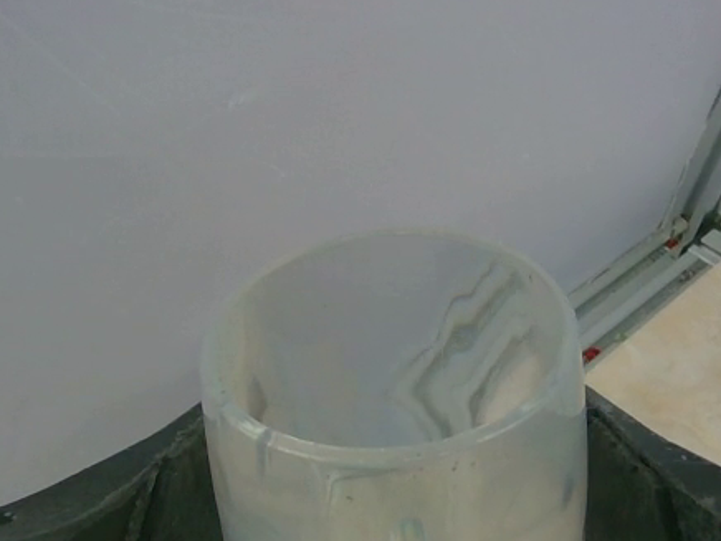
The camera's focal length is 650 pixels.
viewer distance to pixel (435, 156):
0.278 m.
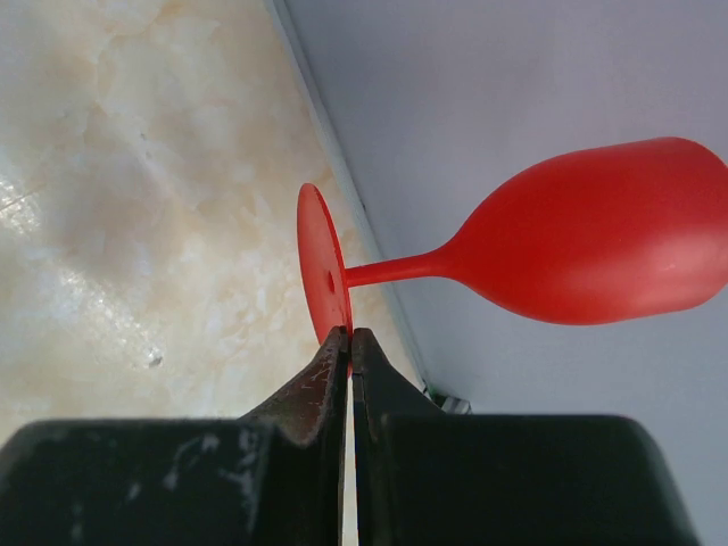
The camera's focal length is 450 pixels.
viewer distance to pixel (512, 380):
0.465 m.
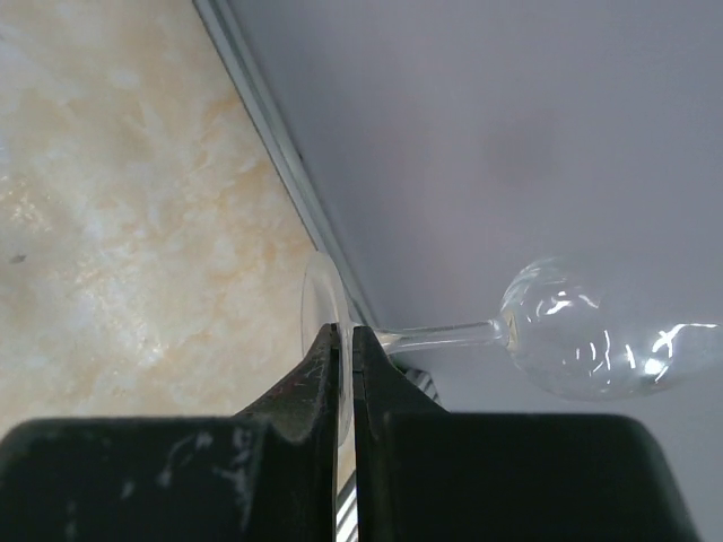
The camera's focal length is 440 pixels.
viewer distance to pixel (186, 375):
0.306 m.
